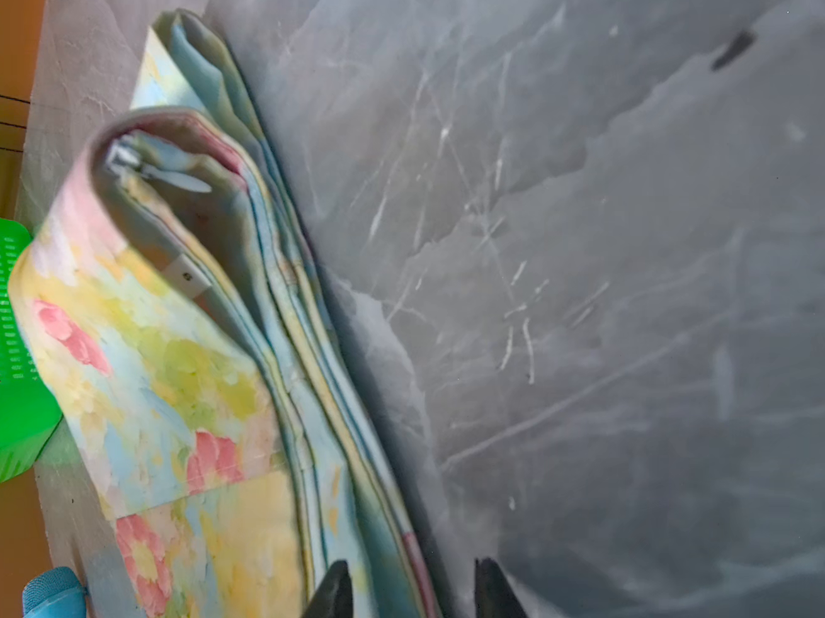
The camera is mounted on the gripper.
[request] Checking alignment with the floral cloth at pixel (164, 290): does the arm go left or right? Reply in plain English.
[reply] The side of the gripper that the floral cloth at pixel (164, 290) is on is the left.
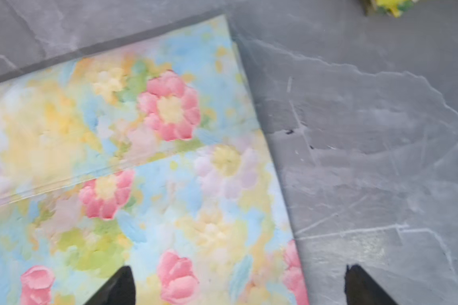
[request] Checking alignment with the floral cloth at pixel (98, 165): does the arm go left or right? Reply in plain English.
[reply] The side of the gripper that the floral cloth at pixel (98, 165) is on is the left.
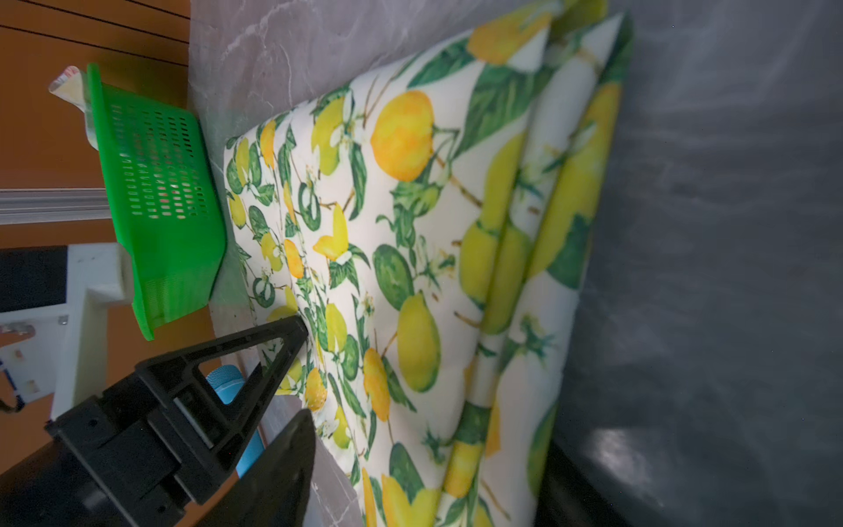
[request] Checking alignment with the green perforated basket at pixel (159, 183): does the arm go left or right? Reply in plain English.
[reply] The side of the gripper that the green perforated basket at pixel (159, 183) is on is the left.
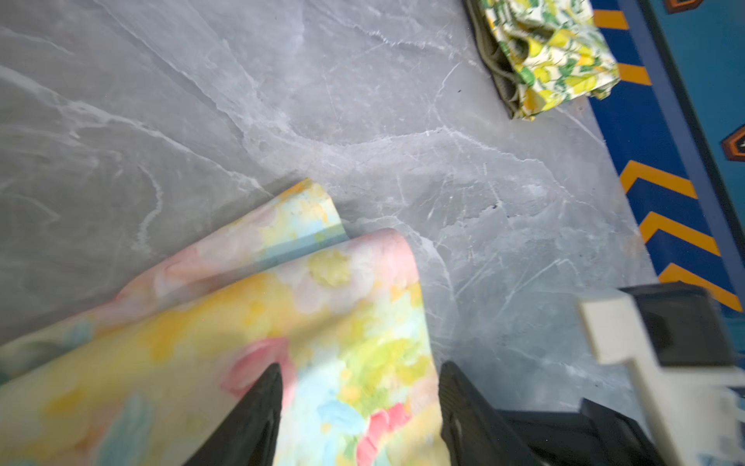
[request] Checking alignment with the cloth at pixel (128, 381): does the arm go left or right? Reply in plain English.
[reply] The side of the gripper that the cloth at pixel (128, 381) is on is the left.
